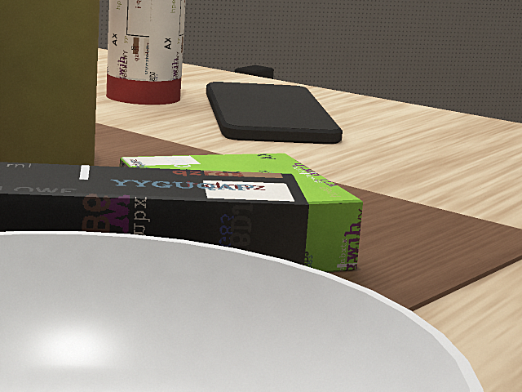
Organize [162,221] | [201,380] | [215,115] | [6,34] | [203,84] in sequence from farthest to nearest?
[203,84]
[215,115]
[6,34]
[162,221]
[201,380]

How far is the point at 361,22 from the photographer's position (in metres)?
3.547

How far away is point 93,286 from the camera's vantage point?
34.4cm

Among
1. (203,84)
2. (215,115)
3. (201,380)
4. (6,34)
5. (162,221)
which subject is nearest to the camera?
(201,380)

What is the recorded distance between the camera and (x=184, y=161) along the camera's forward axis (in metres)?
0.485

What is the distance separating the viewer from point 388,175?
2.005ft

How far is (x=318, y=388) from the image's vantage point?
1.008 feet

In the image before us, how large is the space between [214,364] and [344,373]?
0.040 metres

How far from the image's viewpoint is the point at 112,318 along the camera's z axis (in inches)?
13.36

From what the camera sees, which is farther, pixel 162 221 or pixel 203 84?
pixel 203 84

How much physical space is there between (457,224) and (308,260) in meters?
0.106

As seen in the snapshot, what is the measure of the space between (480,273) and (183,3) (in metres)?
0.350

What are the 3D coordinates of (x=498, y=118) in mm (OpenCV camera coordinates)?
(756, -248, 3805)

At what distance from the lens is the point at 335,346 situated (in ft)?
1.031

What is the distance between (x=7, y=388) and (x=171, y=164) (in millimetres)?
175

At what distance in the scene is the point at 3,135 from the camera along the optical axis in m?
0.521

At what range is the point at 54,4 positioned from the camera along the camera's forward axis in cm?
51.6

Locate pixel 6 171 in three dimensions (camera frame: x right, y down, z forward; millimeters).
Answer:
(-83, -8, 393)

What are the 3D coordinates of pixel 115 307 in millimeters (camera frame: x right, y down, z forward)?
(-42, 32, 341)

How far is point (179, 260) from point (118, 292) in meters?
0.020

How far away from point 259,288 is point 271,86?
0.469 m

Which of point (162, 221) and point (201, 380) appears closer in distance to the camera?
point (201, 380)

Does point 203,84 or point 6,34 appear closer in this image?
point 6,34
